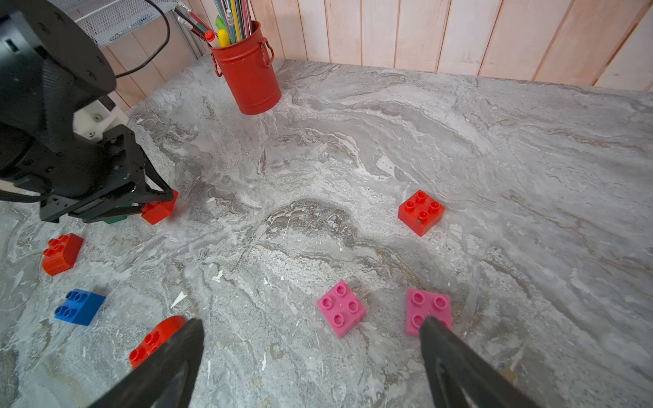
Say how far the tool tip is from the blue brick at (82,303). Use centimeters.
33.2
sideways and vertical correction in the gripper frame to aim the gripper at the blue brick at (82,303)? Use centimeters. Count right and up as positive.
-27.6, -13.5
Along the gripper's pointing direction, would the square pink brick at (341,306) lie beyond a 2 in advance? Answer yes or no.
yes
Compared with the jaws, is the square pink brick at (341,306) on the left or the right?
right
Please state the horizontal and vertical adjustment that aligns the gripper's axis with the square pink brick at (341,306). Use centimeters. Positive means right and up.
2.3, -8.2
